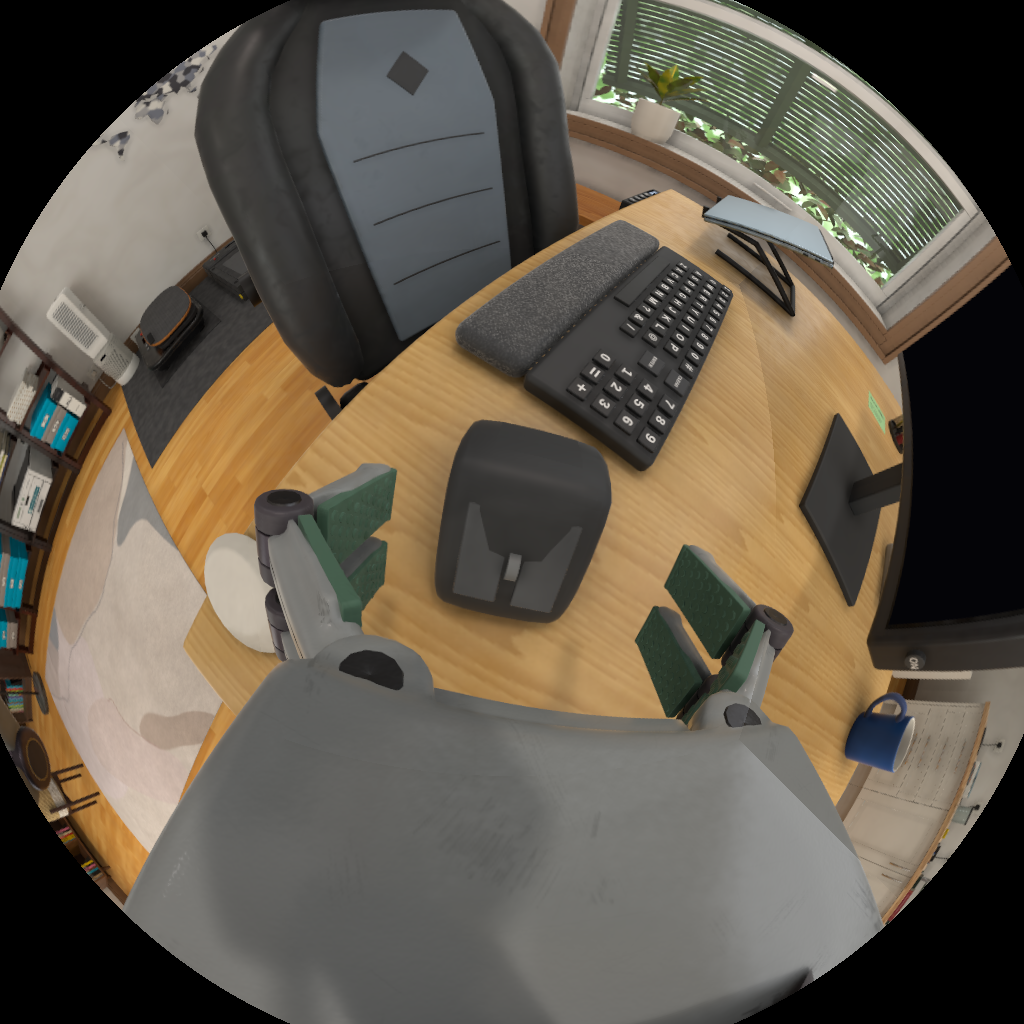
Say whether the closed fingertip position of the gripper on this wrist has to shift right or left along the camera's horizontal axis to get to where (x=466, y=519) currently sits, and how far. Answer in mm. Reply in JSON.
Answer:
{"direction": "left", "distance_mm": 30}

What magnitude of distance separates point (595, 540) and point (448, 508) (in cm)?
7.8

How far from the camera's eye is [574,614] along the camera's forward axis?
232 millimetres

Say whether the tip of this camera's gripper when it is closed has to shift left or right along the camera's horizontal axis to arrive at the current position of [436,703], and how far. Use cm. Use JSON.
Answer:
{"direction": "left", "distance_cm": 1.6}

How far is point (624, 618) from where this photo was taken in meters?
0.23

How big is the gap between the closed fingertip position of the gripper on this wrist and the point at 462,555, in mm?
60

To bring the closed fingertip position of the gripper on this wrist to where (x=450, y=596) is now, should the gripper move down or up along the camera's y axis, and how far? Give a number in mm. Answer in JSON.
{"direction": "down", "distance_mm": 31}

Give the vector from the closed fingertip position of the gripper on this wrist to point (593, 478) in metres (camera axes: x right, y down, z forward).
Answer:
(0.035, -0.038, 0.041)

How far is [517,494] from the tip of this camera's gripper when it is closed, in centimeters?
4.5

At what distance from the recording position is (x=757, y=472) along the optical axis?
284 millimetres

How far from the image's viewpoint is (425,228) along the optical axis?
34.7cm

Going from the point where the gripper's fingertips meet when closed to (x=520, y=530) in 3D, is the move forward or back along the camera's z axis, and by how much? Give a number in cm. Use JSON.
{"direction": "forward", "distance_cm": 4.2}

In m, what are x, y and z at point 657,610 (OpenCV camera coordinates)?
(0.061, 0.041, 0.128)

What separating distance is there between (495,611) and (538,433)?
0.11 m

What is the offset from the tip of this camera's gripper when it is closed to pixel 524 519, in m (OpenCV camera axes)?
(-0.001, -0.017, 0.039)

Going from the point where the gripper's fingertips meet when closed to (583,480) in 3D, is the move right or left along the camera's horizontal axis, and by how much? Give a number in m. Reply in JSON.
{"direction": "right", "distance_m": 0.029}

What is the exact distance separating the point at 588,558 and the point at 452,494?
8.0 cm

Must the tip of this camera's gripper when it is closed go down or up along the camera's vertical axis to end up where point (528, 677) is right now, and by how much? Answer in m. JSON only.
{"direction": "down", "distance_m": 0.096}

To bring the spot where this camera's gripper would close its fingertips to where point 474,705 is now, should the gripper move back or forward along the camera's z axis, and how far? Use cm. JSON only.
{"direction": "back", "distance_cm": 8.8}

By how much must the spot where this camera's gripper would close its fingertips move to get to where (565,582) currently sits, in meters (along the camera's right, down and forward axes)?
(0.023, 0.018, 0.057)
